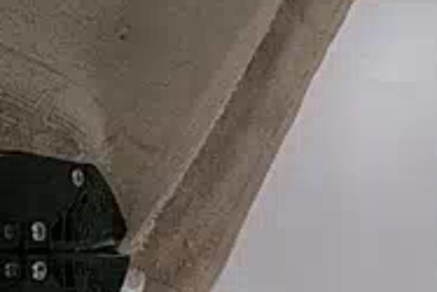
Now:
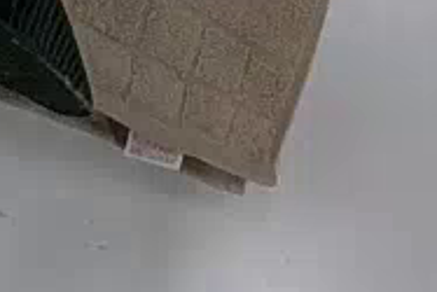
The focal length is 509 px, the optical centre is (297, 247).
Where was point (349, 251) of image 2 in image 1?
out of view
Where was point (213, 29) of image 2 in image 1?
[212, 191]
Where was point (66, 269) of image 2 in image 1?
out of view
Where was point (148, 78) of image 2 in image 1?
[151, 227]
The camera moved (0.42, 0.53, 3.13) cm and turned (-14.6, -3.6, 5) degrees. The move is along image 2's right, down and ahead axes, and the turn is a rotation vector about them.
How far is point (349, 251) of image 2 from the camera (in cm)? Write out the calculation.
In image 1: out of view, so can't triangulate
Estimated depth ~ 34.0 cm
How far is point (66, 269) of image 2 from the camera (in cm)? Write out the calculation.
In image 1: out of view, so can't triangulate
Estimated depth ~ 24.6 cm
